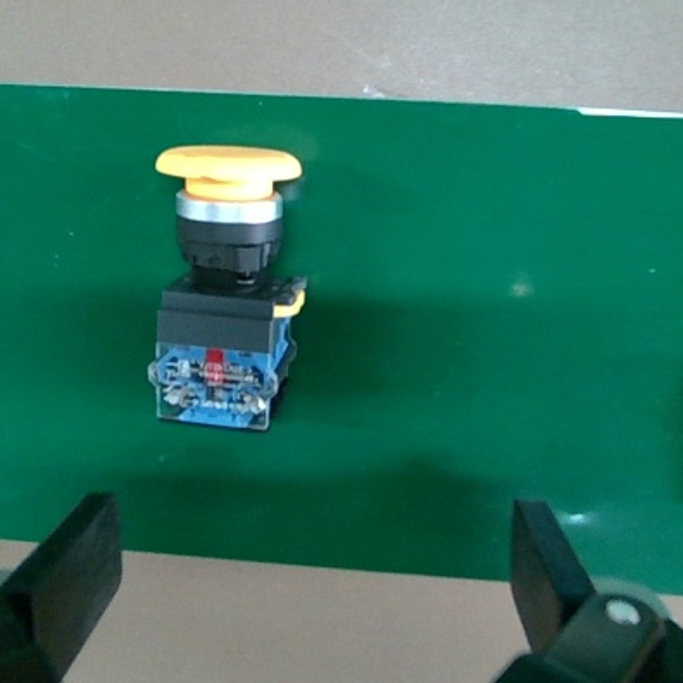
Prompt: Work out how far left or right the yellow-capped button seen at 225,295 is from the claw.
Response: 27mm left.

Prompt: In the wrist cam view, is the yellow-capped button seen at 225,295 up or down from where the gripper points, and by how much?
Response: 51mm up.

